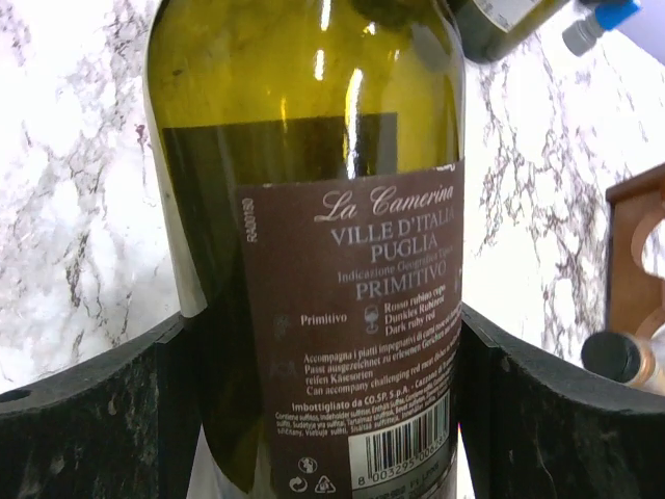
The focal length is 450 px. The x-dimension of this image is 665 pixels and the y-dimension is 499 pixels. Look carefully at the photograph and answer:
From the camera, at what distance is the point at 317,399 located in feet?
0.299

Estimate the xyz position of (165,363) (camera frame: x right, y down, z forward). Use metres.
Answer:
(-0.038, 0.026, 0.104)

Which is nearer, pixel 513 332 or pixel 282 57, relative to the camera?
pixel 282 57

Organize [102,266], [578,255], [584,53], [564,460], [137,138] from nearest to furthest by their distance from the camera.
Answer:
[564,460], [102,266], [137,138], [578,255], [584,53]

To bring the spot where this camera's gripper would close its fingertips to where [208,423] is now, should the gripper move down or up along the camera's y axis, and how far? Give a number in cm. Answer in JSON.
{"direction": "down", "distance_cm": 2.3}

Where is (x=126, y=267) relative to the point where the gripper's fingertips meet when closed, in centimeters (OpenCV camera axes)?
(-8.7, -1.2, 4.2)

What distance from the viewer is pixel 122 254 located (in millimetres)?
192

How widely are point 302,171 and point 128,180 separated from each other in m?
0.151

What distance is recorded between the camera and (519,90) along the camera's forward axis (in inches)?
15.05

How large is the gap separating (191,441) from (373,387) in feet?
0.193

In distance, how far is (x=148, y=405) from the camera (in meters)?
0.095

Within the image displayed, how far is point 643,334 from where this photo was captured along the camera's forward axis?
0.299 meters

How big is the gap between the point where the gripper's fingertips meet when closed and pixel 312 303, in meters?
0.064

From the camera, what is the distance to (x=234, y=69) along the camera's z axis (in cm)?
8.3

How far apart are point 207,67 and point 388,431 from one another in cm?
8.2

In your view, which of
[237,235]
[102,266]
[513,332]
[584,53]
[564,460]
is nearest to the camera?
[564,460]

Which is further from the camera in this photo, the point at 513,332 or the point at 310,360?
the point at 513,332

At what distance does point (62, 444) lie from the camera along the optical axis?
0.067 meters

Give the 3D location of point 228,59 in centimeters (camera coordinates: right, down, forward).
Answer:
(-1.9, -3.5, 8.3)

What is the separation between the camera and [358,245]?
0.275 feet

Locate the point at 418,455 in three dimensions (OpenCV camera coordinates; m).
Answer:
(0.019, 0.047, 0.100)

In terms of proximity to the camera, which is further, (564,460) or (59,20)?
(59,20)

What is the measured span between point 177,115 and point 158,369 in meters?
0.054

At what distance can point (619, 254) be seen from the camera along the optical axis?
1.148 ft

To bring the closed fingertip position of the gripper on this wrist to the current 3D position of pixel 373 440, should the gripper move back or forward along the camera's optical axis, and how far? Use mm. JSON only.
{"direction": "back", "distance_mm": 54}

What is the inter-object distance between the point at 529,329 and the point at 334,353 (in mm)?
242

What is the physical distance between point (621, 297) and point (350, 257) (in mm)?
325
